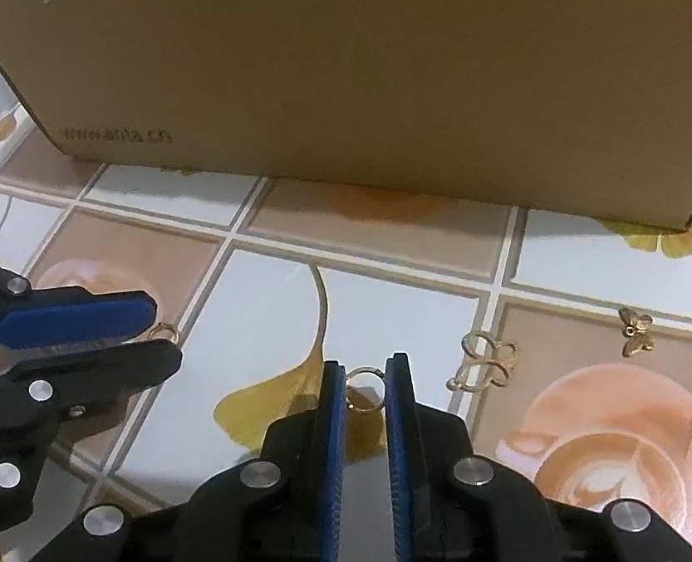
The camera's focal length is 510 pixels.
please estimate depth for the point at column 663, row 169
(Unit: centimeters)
Around 13.0 centimeters.
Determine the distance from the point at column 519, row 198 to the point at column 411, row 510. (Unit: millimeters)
Around 120 millimeters.
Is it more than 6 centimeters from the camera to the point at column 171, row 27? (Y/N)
Y.
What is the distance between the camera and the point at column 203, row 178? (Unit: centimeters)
Around 21.1 centimeters.
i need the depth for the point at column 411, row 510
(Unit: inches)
Around 3.0 inches.
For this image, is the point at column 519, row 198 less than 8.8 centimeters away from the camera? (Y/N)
N.
